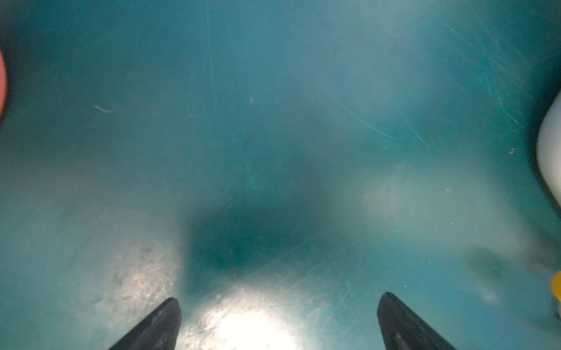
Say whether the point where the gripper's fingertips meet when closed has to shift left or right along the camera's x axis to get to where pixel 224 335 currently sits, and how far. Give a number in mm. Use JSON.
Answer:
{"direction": "left", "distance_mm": 30}

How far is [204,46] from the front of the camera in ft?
0.37

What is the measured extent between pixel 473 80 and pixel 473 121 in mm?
29

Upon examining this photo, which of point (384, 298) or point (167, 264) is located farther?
point (167, 264)

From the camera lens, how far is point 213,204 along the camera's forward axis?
0.374ft

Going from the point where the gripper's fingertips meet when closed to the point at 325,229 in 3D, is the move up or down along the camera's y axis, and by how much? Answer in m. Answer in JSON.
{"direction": "up", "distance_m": 0.026}

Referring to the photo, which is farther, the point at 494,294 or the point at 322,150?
the point at 494,294

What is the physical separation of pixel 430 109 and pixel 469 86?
0.132 feet

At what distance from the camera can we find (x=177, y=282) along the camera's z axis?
4.35 inches

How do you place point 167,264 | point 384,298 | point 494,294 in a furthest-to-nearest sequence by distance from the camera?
1. point 494,294
2. point 167,264
3. point 384,298

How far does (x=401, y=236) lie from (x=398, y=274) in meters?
0.03

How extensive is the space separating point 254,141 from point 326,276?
0.09m

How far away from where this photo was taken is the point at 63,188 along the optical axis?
10.0cm

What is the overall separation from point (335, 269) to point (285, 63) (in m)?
0.13

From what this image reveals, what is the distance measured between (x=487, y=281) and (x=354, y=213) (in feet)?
0.42

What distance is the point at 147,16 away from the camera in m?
0.11

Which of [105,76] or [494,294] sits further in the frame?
[494,294]

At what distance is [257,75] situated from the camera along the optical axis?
0.389ft

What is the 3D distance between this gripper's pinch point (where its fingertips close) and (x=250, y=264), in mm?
30

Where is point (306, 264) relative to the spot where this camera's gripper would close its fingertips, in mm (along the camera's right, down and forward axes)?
(20, -5, 31)

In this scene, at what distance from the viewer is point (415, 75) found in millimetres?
140

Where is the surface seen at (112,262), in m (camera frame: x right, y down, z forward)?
(-0.087, 0.036, 0.104)

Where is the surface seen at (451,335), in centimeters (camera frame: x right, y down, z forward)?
(13.4, 10.4, 14.9)

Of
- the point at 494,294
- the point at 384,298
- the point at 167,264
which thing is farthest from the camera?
the point at 494,294

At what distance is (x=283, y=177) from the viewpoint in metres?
0.12

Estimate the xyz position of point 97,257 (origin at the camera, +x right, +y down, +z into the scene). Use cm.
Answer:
(-9.4, 3.4, 10.3)

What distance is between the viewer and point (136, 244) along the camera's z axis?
106 millimetres
